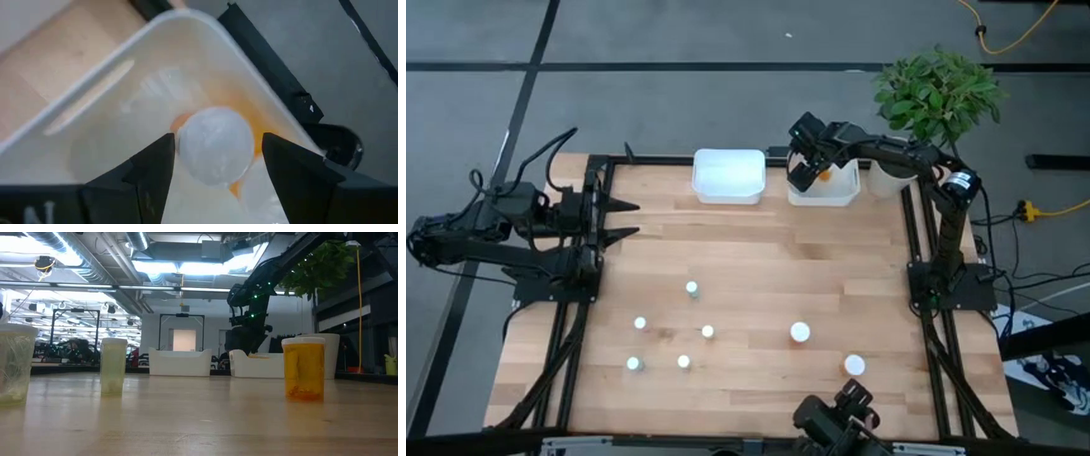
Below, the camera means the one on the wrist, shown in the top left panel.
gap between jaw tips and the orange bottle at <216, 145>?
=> 0.9 cm.
